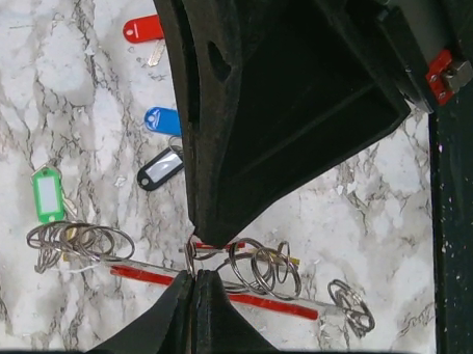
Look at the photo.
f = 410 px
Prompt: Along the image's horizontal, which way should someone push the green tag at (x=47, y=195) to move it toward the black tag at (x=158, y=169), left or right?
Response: Right.

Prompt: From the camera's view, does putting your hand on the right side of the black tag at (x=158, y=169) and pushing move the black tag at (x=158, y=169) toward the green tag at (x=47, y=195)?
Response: Yes.

